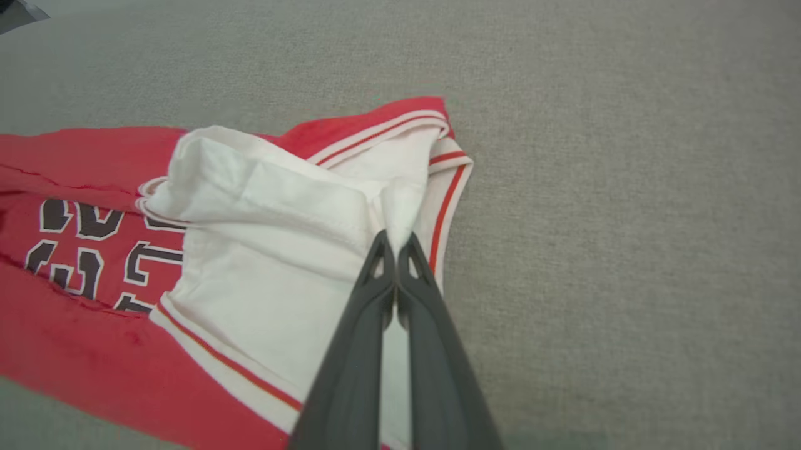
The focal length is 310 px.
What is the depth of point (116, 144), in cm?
20.0
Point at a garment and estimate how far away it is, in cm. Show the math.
Position in the image: (388, 157)
Edges: (228, 130), (254, 410)
Apparent size = sqrt((254 - 228)^2 + (410 - 130)^2) = 281 px
Physical size: about 13.3 cm
Depth = focal length * physical size / apparent size = 310 * 13.3 / 281 = 14.7 cm
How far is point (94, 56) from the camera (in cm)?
28.4
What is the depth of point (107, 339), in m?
0.16
